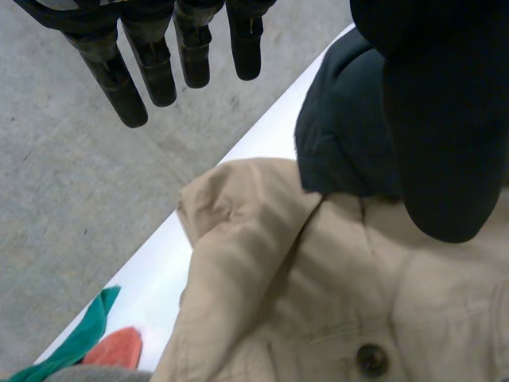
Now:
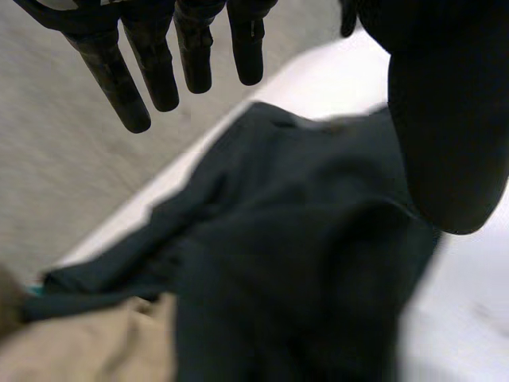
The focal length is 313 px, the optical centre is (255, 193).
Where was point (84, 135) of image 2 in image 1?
[120, 128]
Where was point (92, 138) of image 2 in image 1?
[128, 130]
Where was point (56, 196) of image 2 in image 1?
[99, 193]
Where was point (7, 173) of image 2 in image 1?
[52, 173]
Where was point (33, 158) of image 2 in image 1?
[73, 156]
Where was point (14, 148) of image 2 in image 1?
[55, 147]
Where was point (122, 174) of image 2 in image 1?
[161, 165]
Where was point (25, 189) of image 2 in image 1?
[69, 187]
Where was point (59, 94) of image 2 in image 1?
[91, 88]
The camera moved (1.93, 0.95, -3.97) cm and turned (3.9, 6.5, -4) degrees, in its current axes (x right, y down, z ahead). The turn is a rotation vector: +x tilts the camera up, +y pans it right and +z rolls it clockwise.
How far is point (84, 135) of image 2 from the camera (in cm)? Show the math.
Same point in image 1: (120, 128)
Lens distortion: small
With the camera's turn undone = (120, 128) rotated by (-3.9, -6.5, 4) degrees = (82, 136)
Shift in x = 82 - 84 = -2 px, too small to triangulate
Depth ~ 62.9 cm
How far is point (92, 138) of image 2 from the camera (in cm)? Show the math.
Same point in image 1: (128, 130)
Lens distortion: small
With the camera's turn undone = (128, 130) rotated by (-3.9, -6.5, 4) degrees = (91, 139)
Shift in x = 91 - 92 = -1 px, too small to triangulate
Depth ~ 63.8 cm
